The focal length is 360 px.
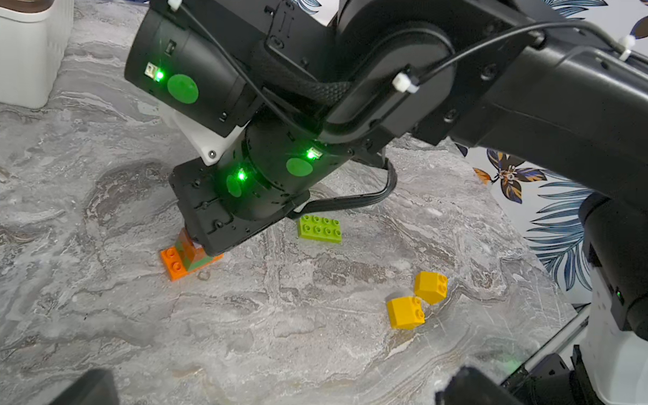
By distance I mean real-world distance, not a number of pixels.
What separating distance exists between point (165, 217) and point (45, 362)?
0.168 meters

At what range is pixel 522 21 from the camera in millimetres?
157

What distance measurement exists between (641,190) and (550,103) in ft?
0.241

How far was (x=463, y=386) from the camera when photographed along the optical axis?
99mm

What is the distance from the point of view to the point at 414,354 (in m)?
0.484

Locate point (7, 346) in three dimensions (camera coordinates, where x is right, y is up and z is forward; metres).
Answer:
(-0.263, -0.112, 0.274)

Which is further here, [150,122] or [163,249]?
[150,122]

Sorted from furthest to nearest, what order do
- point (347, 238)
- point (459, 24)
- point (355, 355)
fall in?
point (347, 238) > point (355, 355) > point (459, 24)

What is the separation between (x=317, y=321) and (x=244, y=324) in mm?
91

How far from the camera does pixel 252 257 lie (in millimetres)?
433

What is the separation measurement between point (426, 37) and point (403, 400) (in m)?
0.406

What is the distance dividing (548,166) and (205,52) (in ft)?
0.567

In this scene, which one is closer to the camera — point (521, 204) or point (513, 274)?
point (513, 274)

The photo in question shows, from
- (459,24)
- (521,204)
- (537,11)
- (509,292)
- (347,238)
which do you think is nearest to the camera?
(459,24)

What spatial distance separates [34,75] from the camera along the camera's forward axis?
13.51 inches

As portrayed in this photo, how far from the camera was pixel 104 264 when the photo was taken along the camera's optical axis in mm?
341

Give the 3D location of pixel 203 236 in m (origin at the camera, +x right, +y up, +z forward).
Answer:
(-0.085, -0.022, 0.243)

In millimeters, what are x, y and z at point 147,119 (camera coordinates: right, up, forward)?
(-237, 104, 452)

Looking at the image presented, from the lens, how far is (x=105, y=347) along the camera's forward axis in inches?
12.25

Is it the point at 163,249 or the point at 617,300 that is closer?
the point at 617,300

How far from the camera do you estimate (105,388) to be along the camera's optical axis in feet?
0.292

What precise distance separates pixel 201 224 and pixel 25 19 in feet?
0.847

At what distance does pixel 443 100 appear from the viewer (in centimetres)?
17.3
